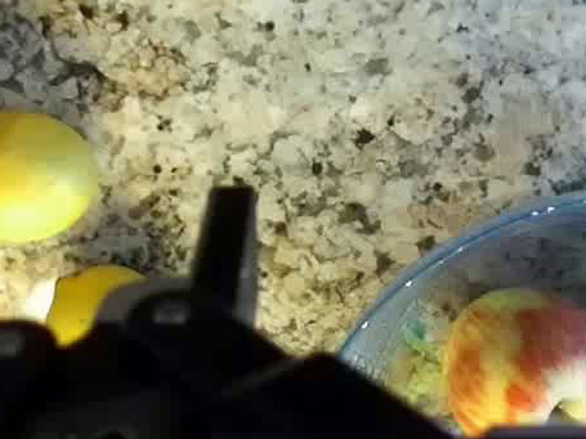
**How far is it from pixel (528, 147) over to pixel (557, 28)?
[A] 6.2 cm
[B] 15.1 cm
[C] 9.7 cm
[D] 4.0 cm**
[A] 6.2 cm

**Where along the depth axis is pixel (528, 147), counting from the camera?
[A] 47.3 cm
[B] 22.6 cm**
[A] 47.3 cm

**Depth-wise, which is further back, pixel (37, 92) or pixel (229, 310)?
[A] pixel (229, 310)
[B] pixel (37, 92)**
[B] pixel (37, 92)

